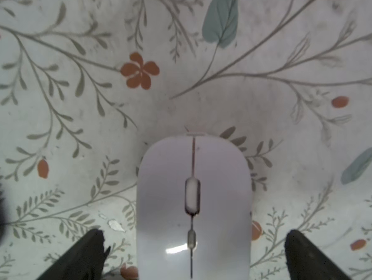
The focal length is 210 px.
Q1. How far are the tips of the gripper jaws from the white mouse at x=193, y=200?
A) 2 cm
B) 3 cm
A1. A

